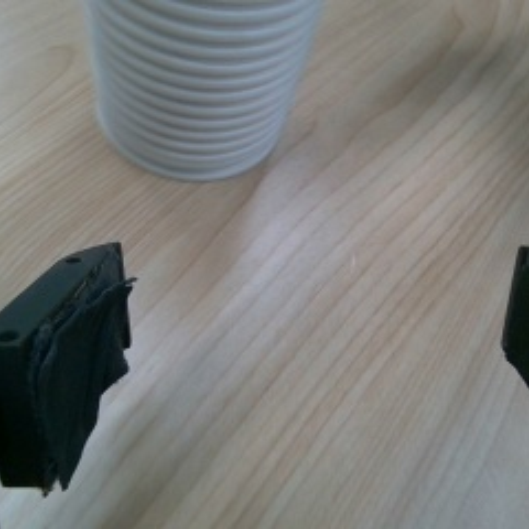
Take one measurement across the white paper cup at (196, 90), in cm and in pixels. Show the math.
Physical size ≈ 6.8 cm
Endpoints: (95, 90), (296, 90)
Size in the image = 296 - 95 = 201 px
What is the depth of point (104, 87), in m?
0.158
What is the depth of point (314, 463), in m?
0.136
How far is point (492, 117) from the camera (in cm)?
23.3
